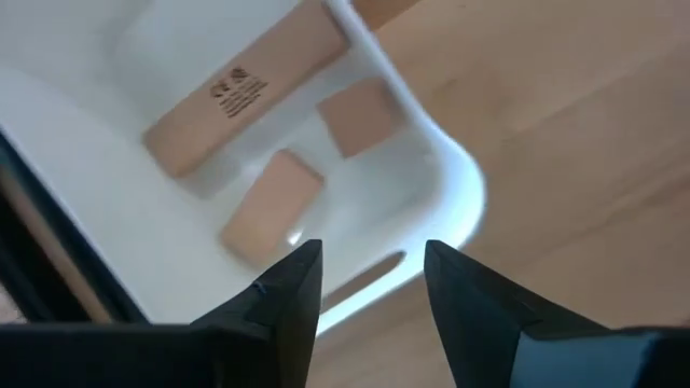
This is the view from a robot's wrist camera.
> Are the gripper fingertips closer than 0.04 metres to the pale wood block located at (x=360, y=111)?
No.
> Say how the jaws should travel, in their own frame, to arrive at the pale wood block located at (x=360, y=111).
Left 0.004 metres / up 0.037 metres / forward 0.076 metres.
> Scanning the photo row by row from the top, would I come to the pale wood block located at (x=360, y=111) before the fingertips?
Yes.
